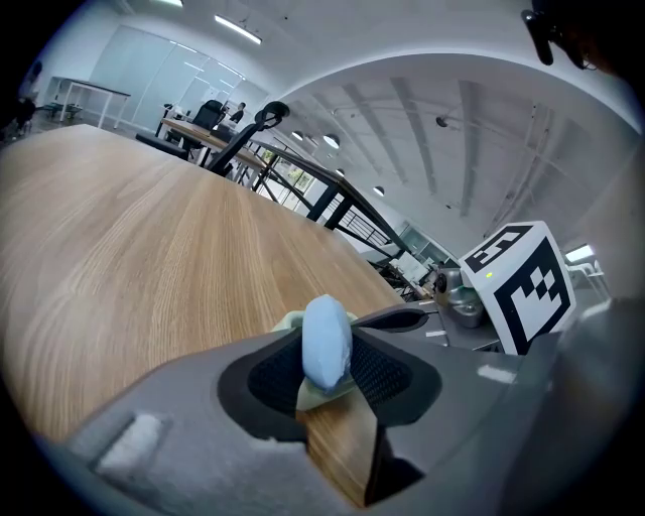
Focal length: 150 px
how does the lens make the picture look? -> fisheye, with curved distortion and dark corners
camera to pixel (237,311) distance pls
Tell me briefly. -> Close to 13.3cm.
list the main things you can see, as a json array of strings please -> ["wooden table", "gripper", "pale blue object", "black and white marker block", "office chair", "dark railing", "ceiling lights"]
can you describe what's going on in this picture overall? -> a gripper is holding a small pale blue object near a wooden table in a bright office-like room. there are desks, an office chair and a dark railing further back, and a white block with a black and white marker pattern sits off to the right.
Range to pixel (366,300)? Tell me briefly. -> 35.5cm.
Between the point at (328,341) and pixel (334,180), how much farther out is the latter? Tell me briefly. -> 67.3cm.
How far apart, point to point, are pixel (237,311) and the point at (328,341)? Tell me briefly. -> About 10.4cm, straight-line.
